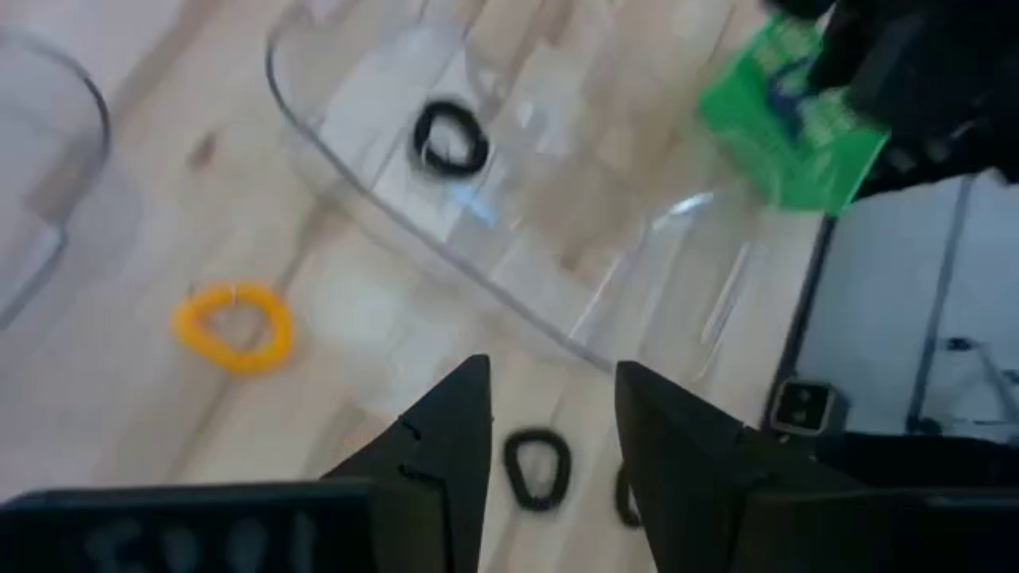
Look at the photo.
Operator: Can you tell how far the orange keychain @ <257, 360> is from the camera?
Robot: About 27.5cm from the camera.
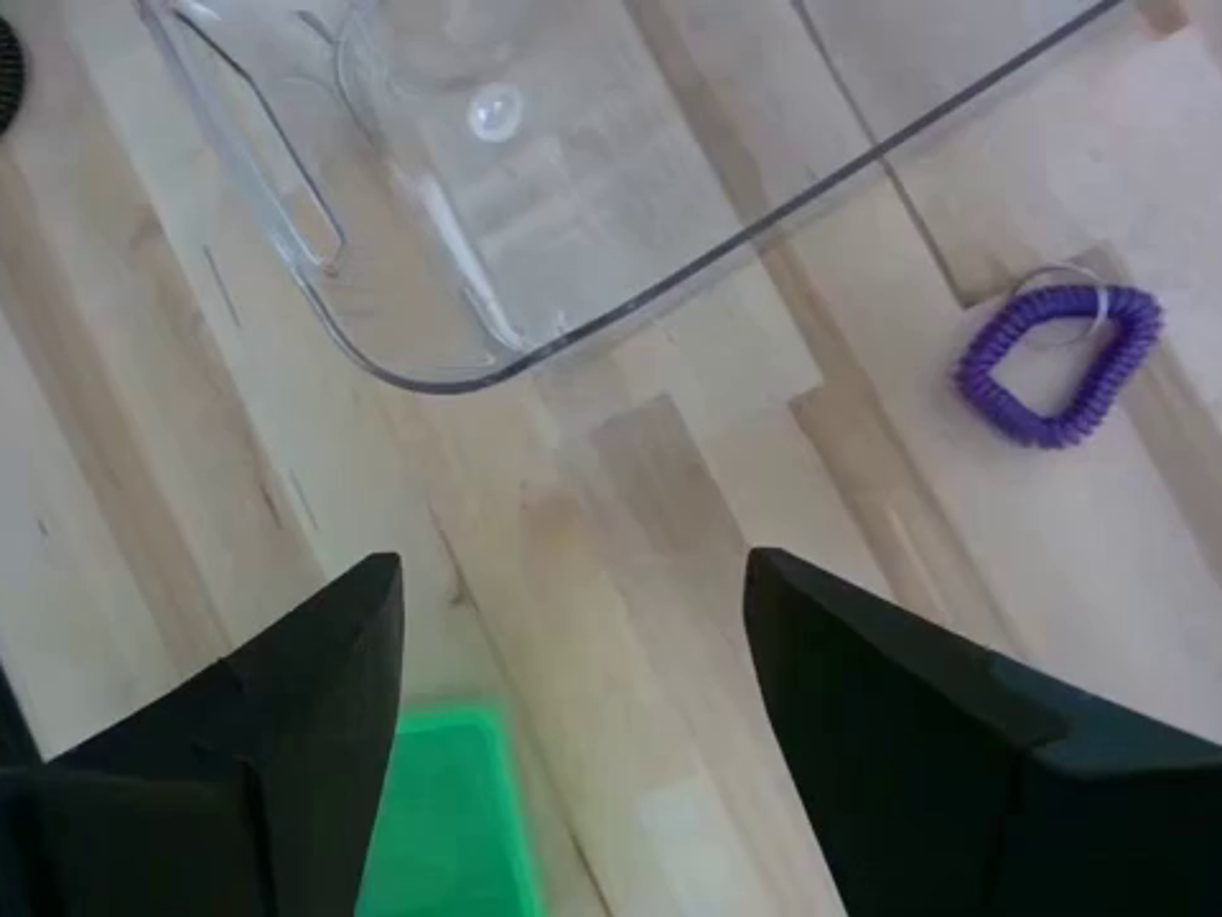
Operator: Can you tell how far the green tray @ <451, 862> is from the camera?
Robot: About 27.0cm from the camera.
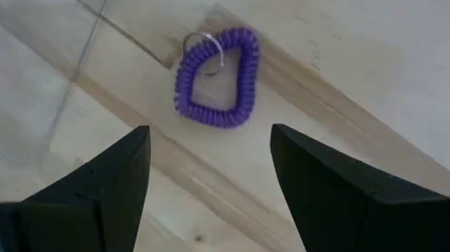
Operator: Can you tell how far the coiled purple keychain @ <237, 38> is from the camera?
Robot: About 13.9cm from the camera.
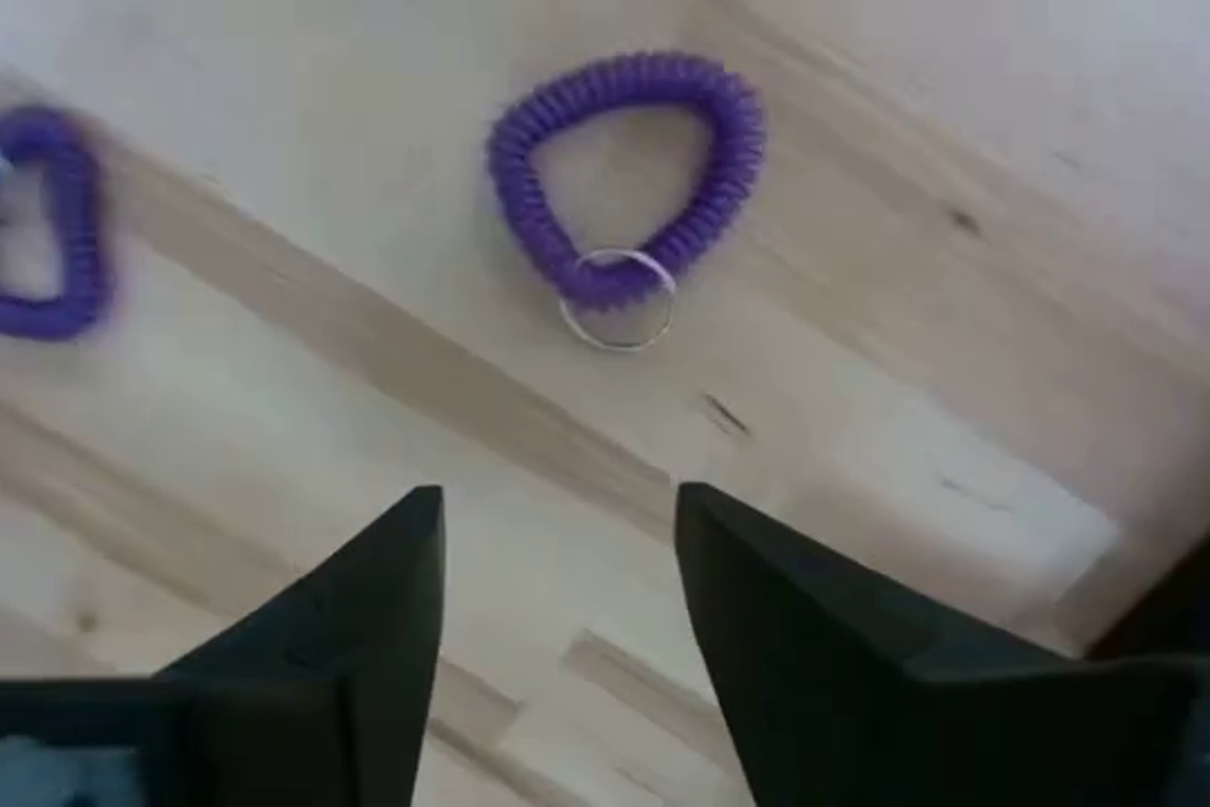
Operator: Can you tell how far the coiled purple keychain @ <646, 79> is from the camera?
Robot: About 14.0cm from the camera.
